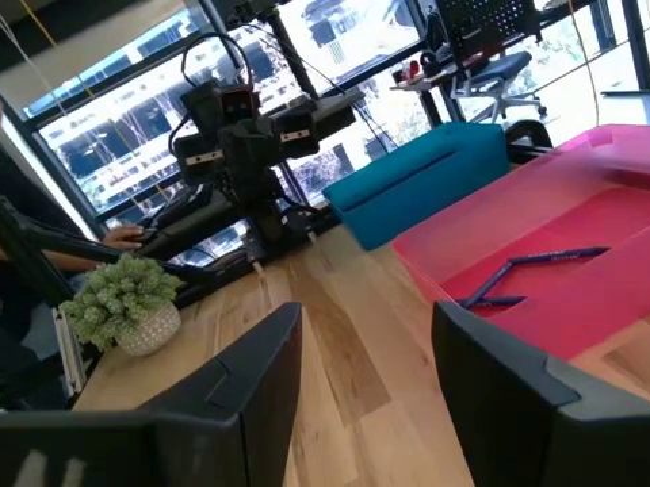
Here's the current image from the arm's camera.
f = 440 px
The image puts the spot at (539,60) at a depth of 345.9cm.
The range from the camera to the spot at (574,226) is 43.2cm.
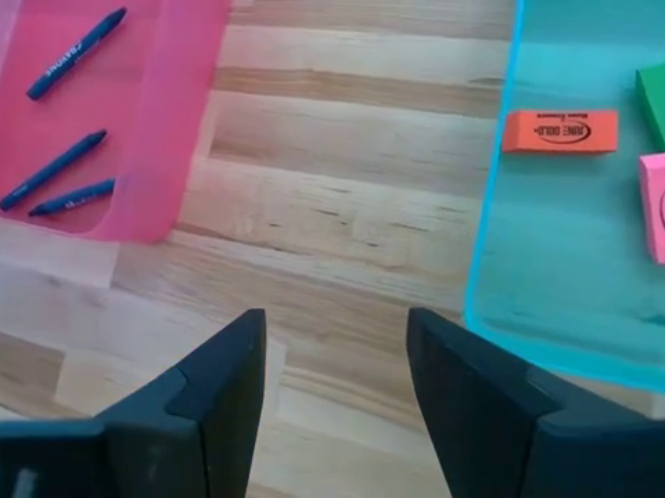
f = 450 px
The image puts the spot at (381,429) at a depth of 22.8cm.
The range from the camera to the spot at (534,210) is 23.3cm.
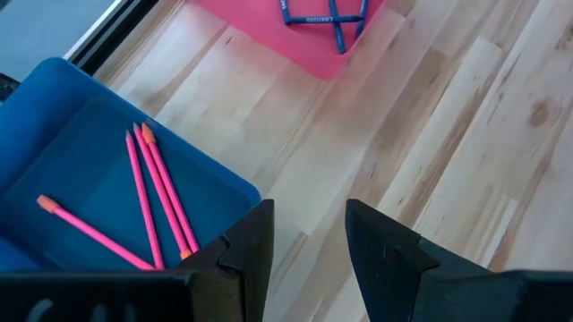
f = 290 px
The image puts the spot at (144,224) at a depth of 31.1cm.
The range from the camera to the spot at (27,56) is 34.7cm.
